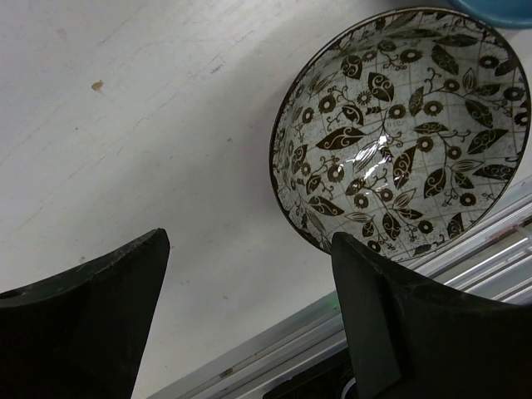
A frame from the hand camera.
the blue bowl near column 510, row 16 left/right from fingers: right: 116 mm
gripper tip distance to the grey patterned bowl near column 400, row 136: 106 mm
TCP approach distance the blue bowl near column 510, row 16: 74 mm
